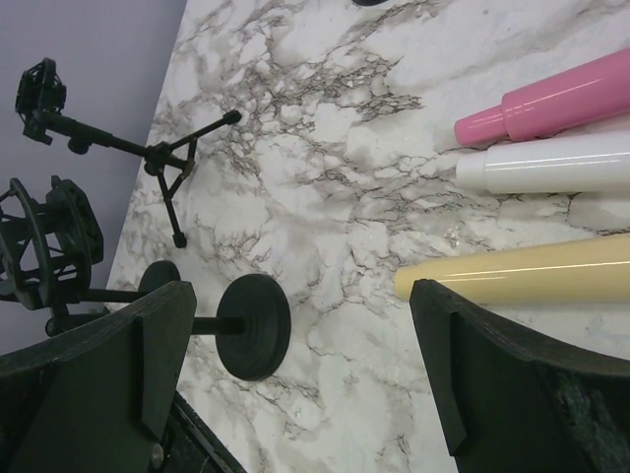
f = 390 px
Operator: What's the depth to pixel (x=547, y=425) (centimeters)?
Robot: 6.1 centimeters
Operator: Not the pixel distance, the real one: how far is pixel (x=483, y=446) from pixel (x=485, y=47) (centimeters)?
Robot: 29.2 centimeters
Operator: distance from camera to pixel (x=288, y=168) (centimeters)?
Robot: 41.7 centimeters
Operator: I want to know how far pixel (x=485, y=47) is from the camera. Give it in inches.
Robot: 11.4 inches
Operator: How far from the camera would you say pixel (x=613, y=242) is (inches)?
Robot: 7.5 inches
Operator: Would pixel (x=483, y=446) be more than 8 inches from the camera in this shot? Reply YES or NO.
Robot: NO
